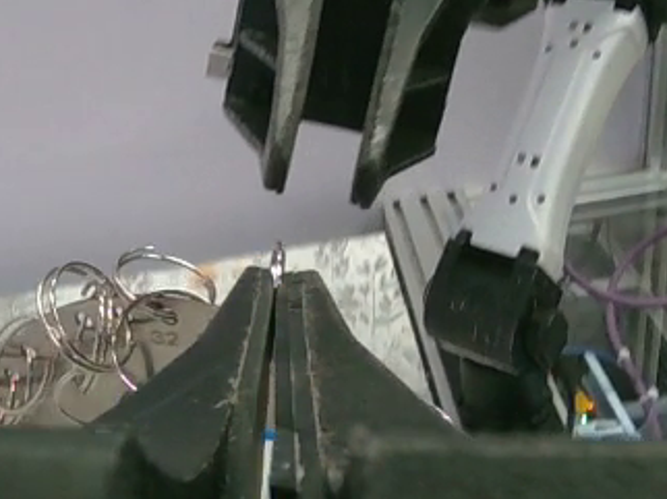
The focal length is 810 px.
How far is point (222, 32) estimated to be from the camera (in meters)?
0.757

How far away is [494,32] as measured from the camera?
0.798 m

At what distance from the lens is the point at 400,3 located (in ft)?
0.674

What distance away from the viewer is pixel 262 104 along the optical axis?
23.7 cm

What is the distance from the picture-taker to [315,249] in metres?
0.842

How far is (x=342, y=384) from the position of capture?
0.092 meters

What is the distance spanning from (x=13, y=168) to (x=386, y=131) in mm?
708

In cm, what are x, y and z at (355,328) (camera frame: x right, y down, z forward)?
(1.8, 6.9, 73.3)

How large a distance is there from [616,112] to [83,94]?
0.545 m

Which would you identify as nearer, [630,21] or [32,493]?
[32,493]

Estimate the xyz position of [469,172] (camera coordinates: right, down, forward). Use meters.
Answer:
(0.147, -0.085, 0.886)

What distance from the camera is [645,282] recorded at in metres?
0.741

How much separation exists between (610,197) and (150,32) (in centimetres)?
49.4

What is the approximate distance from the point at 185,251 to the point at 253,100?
26.21 inches

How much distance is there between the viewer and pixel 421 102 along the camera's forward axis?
241mm

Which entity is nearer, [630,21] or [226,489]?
[226,489]

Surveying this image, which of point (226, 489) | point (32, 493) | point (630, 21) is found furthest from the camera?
point (630, 21)

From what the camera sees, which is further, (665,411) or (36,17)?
(36,17)

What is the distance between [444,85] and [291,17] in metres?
0.065

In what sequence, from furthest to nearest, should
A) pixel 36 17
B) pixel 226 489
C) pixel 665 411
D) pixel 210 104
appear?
pixel 210 104 → pixel 36 17 → pixel 665 411 → pixel 226 489

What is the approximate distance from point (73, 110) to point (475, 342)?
18.71 inches

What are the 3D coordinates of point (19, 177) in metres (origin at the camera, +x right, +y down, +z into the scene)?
(-0.327, -0.075, 0.818)

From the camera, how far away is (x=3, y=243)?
0.859 m
